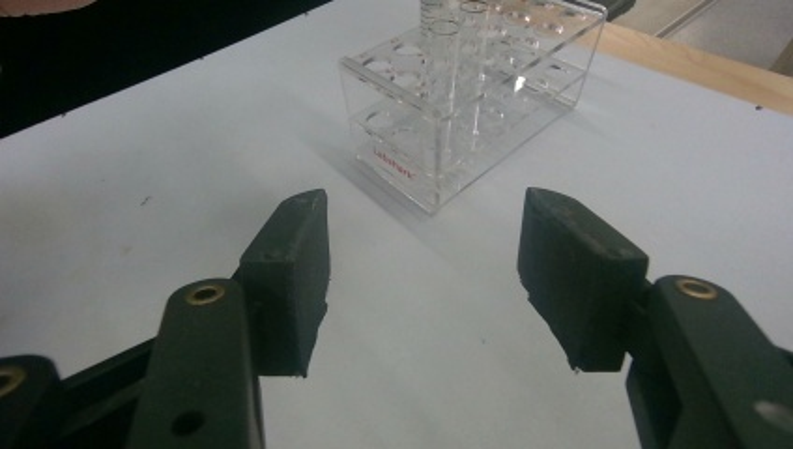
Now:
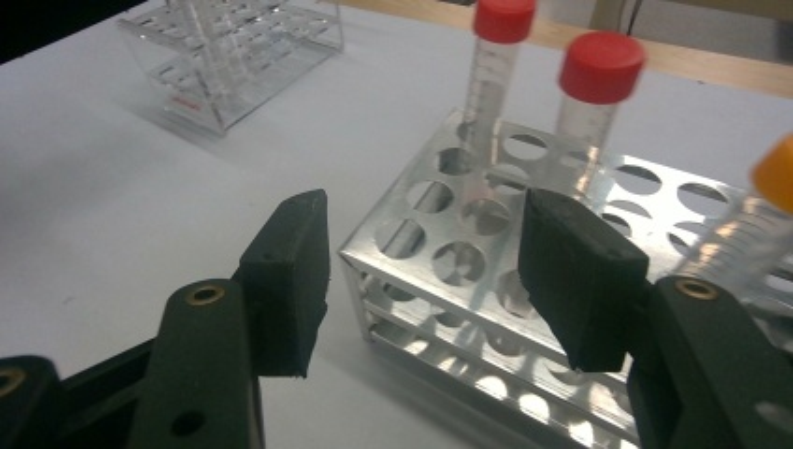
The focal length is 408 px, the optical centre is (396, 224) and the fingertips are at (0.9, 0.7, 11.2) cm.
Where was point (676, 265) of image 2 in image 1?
out of view
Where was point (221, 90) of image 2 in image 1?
[449, 162]
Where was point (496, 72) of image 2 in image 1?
out of view
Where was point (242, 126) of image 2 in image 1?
[455, 203]
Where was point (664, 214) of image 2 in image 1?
out of view
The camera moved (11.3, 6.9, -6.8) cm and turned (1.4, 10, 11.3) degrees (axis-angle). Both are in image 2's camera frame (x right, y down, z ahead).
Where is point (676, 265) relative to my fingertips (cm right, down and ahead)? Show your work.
Same point in image 1: out of view, so can't triangulate
Estimated depth: about 11.3 cm
Right of the camera: about 7.9 cm
Down from the camera: about 1.2 cm
From the fingertips = (right, down, depth) - fingertips = (7.9, 1.2, 11.3) - (0.9, 0.7, 11.2) = (7.0, 0.5, 0.1) cm
Would closing now pinch that exact spot? no
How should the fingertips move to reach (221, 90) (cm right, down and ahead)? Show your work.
Same point in image 1: (449, 162)
Lens distortion: small
Corrected for the turn = (449, 162) rotated by (-1.4, -10, -11.3) degrees = (366, 170)
Disparity in x = 366 - 221 = 145 px
Pixels from centre = 366 - 396 = -30 px
Depth = (focal length * move right - pixels from centre * move ahead) / disparity = (408 * 11.3 - (-30) * (-6.8)) / 145 = (4610.4 - 204) / 145 = 4406.4 / 145 = 30.4 cm
Right of the camera = (x - centre x) * depth / focal length = (221 - 396) * 30.4 / 408 = -13.0 cm
Down from the camera = (y - centre y) * depth / focal length = (90 - 224) * 30.4 / 408 = -10.0 cm
From the fingertips = (right, down, depth) - fingertips = (-13.0, -10.0, 30.4) - (0.9, 0.7, 11.2) = (-13.9, -10.7, 19.2) cm
Would closing now pinch that exact spot? no
